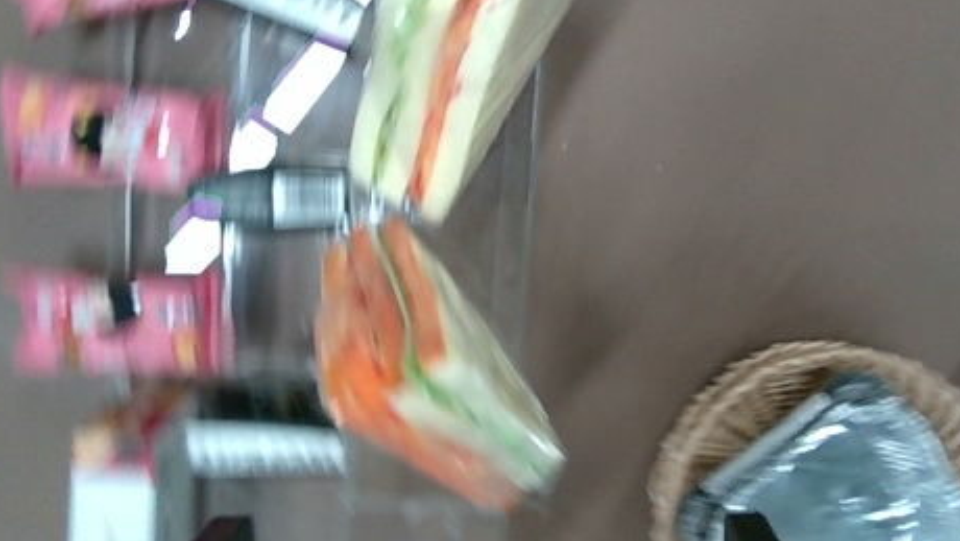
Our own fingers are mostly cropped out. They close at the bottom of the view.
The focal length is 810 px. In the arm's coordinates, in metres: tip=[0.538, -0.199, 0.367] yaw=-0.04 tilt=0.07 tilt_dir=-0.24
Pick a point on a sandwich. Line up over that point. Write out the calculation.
Sandwich: at (464, 59)
Where the gripper would land: (494, 245)
Error right in the picture: about -0.009 m
Error up in the picture: about 0.101 m
Picture right, in the arm's axes = (cos(yaw), sin(yaw)) = (cos(-0.04), sin(-0.04)) = (0.999, -0.040)
Picture up, in the arm's axes = (-sin(yaw), cos(yaw)) = (0.040, 0.999)
Move = error right * picture right + error up * picture up = -0.009 * (0.999, -0.040) + 0.101 * (0.040, 0.999) = (-0.005, 0.101) m
Target = tip + move = (0.538, -0.199) + (-0.005, 0.101) = (0.533, -0.098) m
Length of the move = sqrt((-0.005)^2 + 0.101^2) = 0.101 m
Lined up before the move (within 0.02 m)? 0.101 >= 0.02, so no
